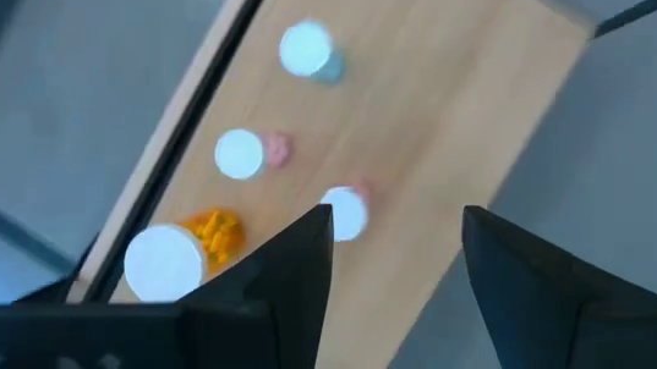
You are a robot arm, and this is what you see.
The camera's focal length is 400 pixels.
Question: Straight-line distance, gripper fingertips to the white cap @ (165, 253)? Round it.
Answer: approx 16 cm

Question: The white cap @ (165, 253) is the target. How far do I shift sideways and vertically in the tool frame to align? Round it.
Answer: left by 12 cm, down by 7 cm

